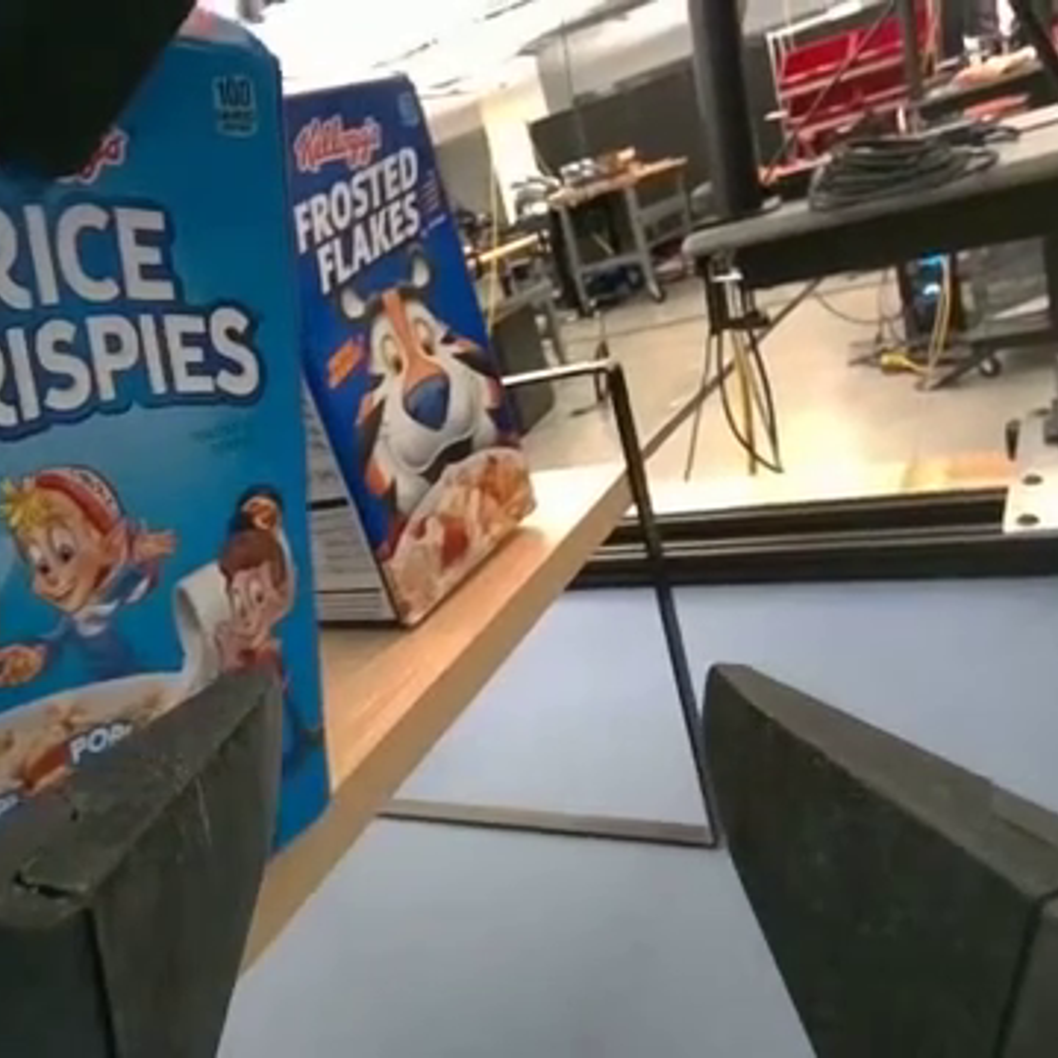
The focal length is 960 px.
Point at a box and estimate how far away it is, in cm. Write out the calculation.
Position in the image: (415, 459)
Opposite edges: (393, 80), (428, 608)
Apparent size = sqrt((428 - 393)**2 + (608 - 80)**2) = 529 px
Actual size ~ 12.8 cm
Depth = focal length * actual size / apparent size = 960 * 12.8 / 529 = 23.2 cm
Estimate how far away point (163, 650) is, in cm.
12.9
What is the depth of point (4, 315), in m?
0.107
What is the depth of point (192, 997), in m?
0.077
